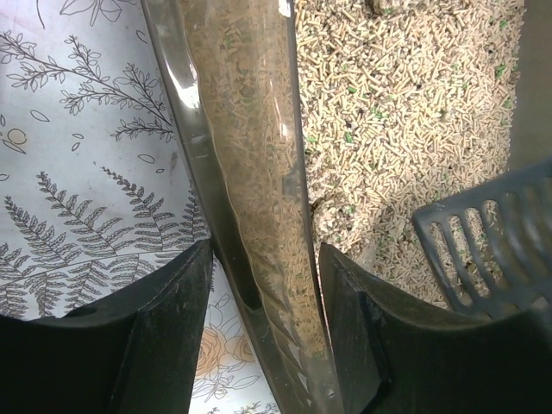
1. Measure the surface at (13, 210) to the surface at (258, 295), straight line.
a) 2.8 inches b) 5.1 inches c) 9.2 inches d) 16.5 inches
b
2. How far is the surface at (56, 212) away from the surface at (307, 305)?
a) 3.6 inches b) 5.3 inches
b
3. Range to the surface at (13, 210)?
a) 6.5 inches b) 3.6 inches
a
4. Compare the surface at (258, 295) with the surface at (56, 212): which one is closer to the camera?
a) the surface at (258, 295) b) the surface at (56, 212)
a
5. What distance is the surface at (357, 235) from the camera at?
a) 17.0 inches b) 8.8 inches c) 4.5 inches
b
